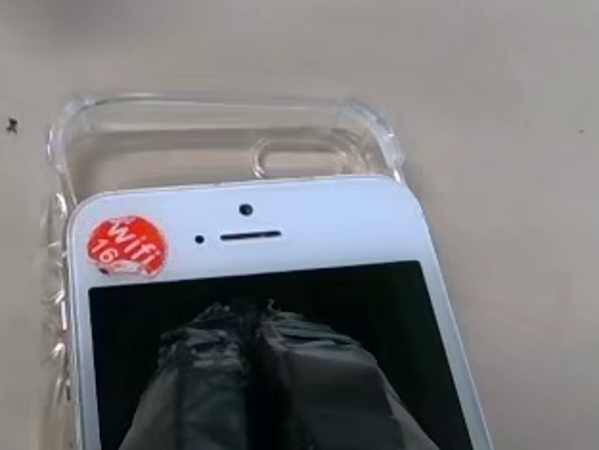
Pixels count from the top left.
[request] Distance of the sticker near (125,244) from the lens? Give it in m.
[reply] The sticker near (125,244) sits about 0.111 m away.
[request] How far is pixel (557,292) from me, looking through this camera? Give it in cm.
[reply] Approximately 13.0 cm.
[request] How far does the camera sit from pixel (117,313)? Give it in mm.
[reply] Roughly 107 mm.
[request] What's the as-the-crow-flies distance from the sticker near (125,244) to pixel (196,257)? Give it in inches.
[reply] Straight line: 0.4 in.
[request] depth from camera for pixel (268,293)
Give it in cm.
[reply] 11.4 cm.
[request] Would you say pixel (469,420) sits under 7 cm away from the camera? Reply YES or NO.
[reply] NO
